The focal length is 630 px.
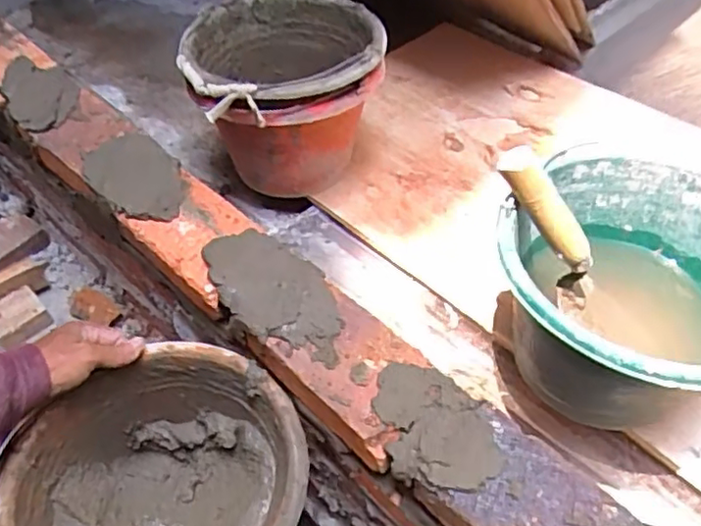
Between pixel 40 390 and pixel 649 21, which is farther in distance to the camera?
pixel 649 21

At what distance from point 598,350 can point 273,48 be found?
1.930 ft

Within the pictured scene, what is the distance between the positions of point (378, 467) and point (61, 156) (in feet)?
1.63

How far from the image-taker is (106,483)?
627 mm

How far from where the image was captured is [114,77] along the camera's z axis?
3.370 ft

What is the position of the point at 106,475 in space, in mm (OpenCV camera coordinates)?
(-247, 215, 632)

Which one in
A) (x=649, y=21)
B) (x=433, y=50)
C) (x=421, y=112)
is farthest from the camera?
(x=649, y=21)

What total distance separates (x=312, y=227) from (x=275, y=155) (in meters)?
0.11

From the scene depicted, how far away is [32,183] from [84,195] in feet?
0.79

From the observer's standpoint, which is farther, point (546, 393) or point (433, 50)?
point (433, 50)

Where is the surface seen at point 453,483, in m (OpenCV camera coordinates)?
(0.081, 0.173, 0.501)

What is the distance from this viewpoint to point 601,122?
0.96 m

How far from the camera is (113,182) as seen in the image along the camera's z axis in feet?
2.28

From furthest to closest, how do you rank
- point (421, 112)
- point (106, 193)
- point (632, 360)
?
1. point (421, 112)
2. point (106, 193)
3. point (632, 360)

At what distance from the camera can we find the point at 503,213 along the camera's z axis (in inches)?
22.86

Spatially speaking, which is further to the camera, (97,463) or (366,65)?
(366,65)

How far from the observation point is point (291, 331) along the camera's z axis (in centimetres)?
59.2

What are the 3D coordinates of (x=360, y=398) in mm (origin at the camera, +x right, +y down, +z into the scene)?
(8, 118, 550)

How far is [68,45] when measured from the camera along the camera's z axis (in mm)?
1072

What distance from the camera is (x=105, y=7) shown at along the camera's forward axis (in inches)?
46.27

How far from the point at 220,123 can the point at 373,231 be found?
232 mm

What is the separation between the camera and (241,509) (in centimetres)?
60.1

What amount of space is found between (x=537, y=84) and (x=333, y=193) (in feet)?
1.35
